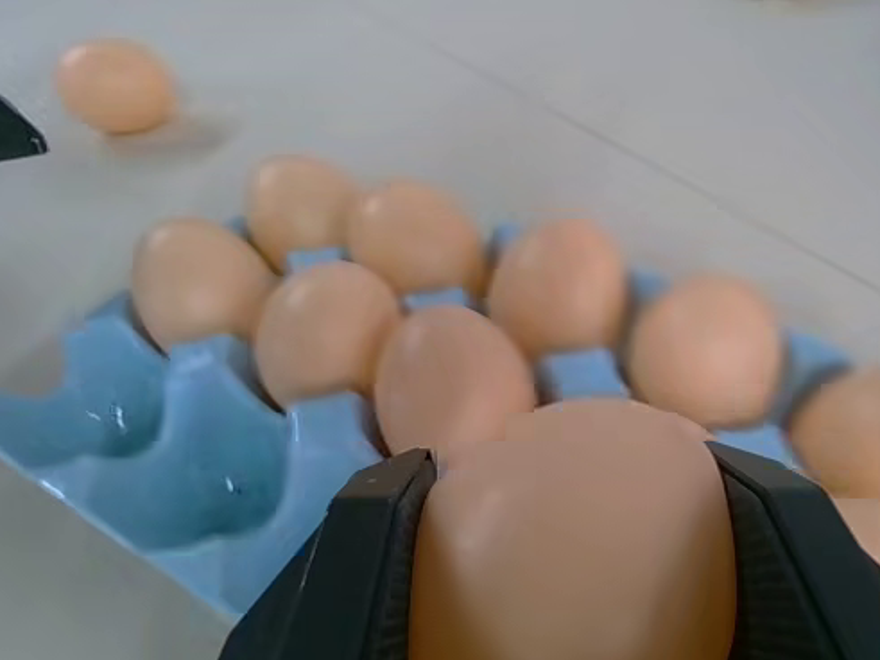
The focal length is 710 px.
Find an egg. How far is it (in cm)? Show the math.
Position in the image: (113, 85)
Opposite edges: (116, 40), (116, 133)
Apparent span = 133 - 40 = 93 px
Real span ≈ 4.3 cm
Distance from the camera = focal length · real span / apparent span = 710 · 4.3 / 93 = 32.8 cm
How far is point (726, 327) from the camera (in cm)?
20.5
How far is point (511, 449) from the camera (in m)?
0.086
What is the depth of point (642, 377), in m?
0.205
